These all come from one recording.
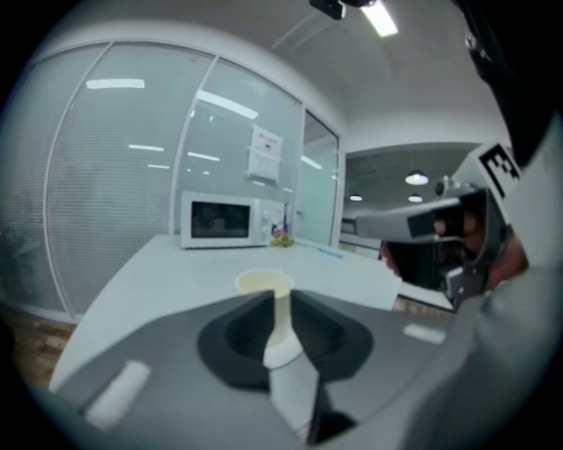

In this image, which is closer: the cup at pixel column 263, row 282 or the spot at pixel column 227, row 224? The cup at pixel column 263, row 282
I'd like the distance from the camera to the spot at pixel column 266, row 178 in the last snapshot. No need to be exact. 1.1 m
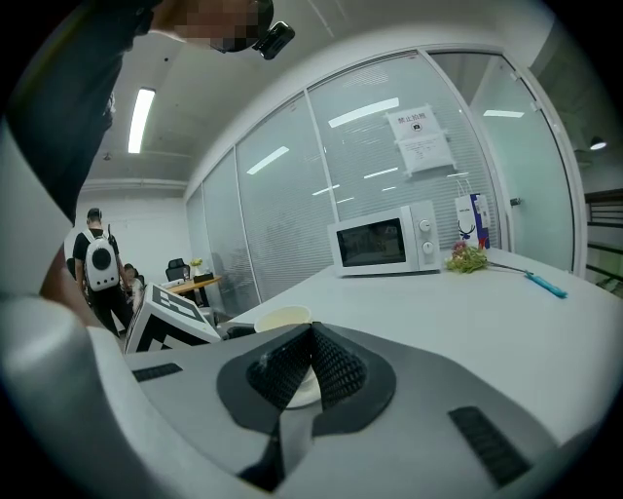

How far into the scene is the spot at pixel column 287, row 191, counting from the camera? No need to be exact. 1.2 m
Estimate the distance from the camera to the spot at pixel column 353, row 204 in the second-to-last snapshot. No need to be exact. 6.0 m
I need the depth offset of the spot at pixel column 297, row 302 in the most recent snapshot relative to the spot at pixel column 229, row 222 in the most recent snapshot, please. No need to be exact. -1.2 m
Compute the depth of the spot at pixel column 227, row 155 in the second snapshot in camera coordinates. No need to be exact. 1.6 m
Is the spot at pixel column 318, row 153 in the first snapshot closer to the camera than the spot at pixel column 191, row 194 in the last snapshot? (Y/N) Y
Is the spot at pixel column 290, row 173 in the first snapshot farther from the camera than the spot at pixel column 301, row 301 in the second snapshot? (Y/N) Y
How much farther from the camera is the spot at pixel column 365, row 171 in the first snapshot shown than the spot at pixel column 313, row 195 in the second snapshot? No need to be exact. 3.9 m
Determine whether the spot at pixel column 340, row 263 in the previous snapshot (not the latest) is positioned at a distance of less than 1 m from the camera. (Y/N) Y
